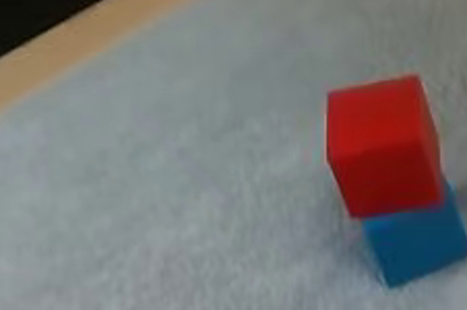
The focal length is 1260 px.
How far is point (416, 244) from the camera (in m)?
0.525
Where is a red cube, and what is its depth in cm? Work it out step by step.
Location: (383, 143)
Edges: (370, 85), (395, 211)
Apparent span = sqrt((395 - 370)**2 + (211 - 85)**2) = 128 px
Physical span ~ 5.2 cm
Depth = focal length * physical span / apparent span = 1260 * 5.2 / 128 = 51.2 cm
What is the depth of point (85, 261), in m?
0.591
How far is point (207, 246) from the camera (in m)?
0.579
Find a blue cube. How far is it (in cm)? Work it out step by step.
Location: (414, 244)
Edges: (372, 254), (458, 219)
Apparent span = sqrt((458 - 372)**2 + (254 - 219)**2) = 93 px
Physical span ~ 3.9 cm
Depth = focal length * physical span / apparent span = 1260 * 3.9 / 93 = 52.8 cm
